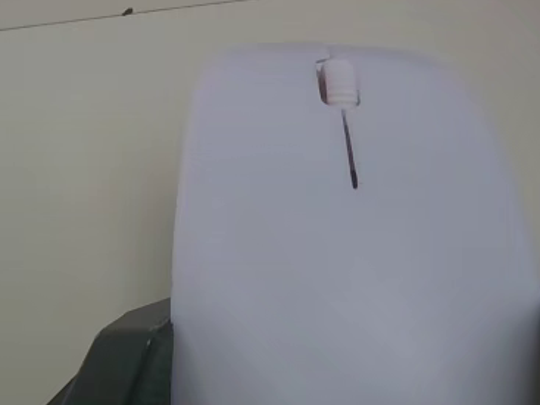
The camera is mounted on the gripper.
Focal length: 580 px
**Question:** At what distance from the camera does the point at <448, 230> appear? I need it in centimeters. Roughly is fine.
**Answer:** 9

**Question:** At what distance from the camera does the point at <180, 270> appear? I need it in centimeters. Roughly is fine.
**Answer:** 9

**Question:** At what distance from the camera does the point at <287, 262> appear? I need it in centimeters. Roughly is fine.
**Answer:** 9

